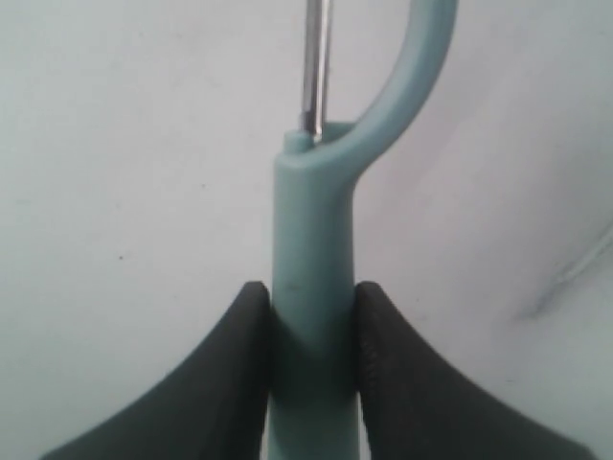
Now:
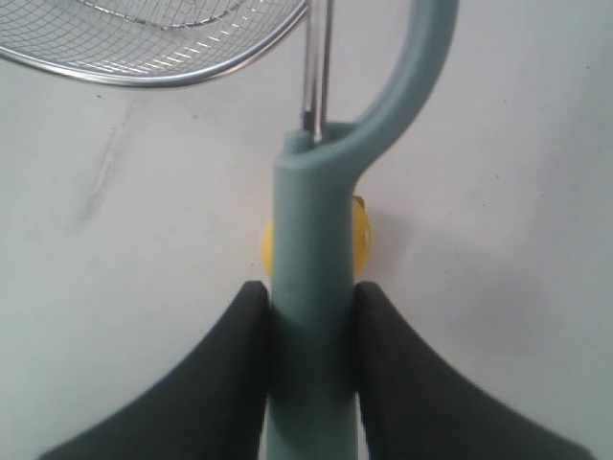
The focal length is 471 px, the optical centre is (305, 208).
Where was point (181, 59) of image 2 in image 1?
out of view
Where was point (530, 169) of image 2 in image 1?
out of view
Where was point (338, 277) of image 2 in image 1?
moved
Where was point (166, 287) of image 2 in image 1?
out of view
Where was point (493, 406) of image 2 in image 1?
on the gripper
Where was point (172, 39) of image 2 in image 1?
out of view
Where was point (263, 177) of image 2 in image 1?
out of view
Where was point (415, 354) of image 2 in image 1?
on the gripper
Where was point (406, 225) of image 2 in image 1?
out of view
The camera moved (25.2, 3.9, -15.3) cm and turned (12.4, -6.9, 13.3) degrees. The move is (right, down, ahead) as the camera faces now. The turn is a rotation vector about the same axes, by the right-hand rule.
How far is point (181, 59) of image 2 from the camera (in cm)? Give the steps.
In image 1: out of view, so can't triangulate
Depth ≈ 28.7 cm
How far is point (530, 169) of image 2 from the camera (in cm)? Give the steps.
In image 1: out of view, so can't triangulate
Depth ≈ 27.5 cm
